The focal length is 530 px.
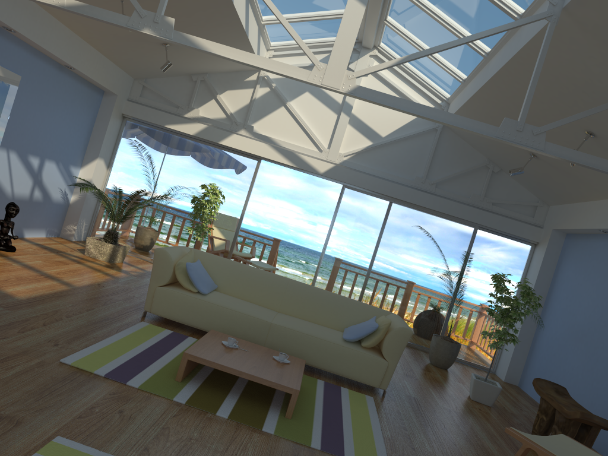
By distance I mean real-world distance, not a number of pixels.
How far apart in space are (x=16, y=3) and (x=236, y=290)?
3464mm

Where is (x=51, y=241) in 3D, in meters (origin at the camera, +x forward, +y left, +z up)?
(7.03, 3.37, -0.19)

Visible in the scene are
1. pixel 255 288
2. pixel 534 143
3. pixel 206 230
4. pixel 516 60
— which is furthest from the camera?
pixel 206 230

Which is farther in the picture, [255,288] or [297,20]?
[297,20]

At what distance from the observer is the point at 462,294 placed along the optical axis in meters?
6.98

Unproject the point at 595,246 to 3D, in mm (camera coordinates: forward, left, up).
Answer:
(6348, -3511, -225)

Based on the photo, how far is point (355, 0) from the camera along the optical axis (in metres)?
3.79

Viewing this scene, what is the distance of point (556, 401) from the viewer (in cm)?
462

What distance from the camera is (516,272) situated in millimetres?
7672

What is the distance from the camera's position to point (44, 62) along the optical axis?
19.8ft

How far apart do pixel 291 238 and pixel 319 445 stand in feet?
37.0

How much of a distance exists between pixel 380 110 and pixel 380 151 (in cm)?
60

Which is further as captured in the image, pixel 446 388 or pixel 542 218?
pixel 542 218

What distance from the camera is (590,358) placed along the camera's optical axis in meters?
5.70

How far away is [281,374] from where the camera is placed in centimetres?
362

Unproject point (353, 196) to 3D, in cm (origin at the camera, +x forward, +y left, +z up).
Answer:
(775, -73, 47)

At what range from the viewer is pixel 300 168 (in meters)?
7.73

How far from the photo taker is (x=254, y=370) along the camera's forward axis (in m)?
3.54

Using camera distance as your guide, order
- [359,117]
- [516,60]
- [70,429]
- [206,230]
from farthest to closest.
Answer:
1. [359,117]
2. [206,230]
3. [516,60]
4. [70,429]

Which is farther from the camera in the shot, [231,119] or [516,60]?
[231,119]

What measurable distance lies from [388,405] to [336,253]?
3.50 m

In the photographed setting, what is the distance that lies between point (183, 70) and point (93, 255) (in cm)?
295

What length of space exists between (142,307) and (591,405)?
4.65 meters
